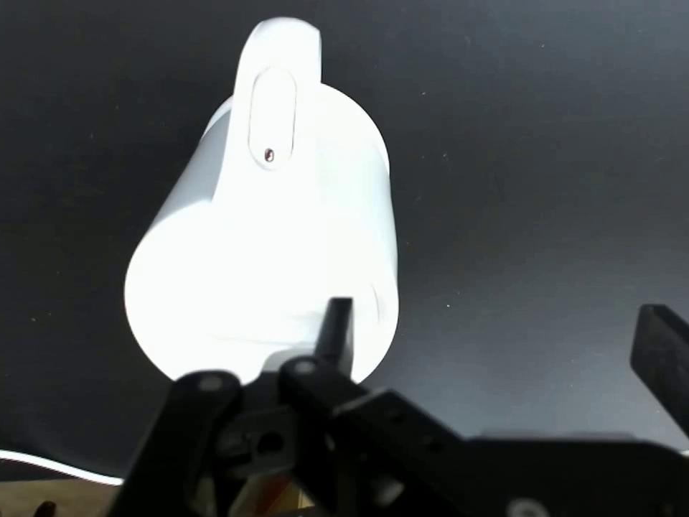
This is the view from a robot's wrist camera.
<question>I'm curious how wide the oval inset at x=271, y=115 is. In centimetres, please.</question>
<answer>1.7 cm</answer>
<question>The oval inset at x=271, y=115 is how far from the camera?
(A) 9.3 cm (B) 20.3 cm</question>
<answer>B</answer>
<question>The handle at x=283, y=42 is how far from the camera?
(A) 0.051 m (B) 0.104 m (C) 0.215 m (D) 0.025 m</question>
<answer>C</answer>
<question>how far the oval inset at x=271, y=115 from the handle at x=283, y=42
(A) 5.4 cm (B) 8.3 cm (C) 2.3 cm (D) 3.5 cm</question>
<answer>D</answer>
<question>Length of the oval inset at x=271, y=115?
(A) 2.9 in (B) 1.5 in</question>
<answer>B</answer>
